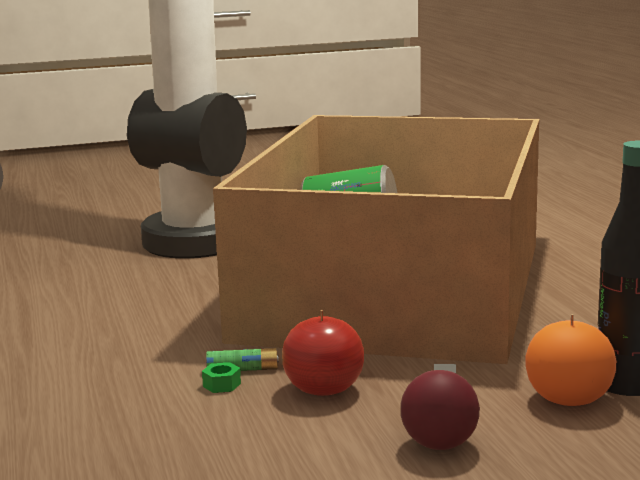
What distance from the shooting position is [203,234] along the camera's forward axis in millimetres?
1453

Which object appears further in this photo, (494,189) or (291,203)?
(494,189)

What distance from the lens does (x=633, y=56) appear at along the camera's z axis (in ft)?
10.227

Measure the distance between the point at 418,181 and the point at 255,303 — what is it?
40.8 centimetres

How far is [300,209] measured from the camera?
1.108 m

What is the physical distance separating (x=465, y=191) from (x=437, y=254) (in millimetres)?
395

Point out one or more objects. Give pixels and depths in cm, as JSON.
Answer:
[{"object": "battery", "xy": [246, 358], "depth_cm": 109.4}, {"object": "ball", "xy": [440, 409], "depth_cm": 90.0}]

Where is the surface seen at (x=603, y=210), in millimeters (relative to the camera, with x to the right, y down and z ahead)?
(416, -43, 1622)

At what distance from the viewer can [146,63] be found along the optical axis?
7.664 ft

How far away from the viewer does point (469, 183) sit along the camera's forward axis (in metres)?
1.461

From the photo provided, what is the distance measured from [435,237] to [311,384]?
19.3cm

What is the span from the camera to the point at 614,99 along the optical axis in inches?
97.75

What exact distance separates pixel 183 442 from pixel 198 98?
593mm

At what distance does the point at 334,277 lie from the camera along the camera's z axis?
3.677 ft

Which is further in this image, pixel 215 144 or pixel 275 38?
pixel 275 38

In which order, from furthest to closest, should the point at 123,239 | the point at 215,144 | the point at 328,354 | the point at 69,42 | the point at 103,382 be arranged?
the point at 69,42, the point at 123,239, the point at 215,144, the point at 103,382, the point at 328,354

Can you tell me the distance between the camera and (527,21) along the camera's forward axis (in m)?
4.054

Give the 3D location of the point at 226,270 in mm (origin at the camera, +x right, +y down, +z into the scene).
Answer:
(-97, 32, 1149)
